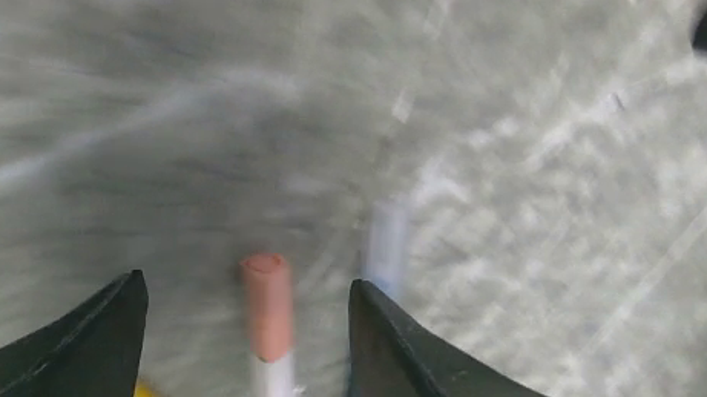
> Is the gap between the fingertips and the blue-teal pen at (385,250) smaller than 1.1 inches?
no
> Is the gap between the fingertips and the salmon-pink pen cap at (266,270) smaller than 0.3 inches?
no
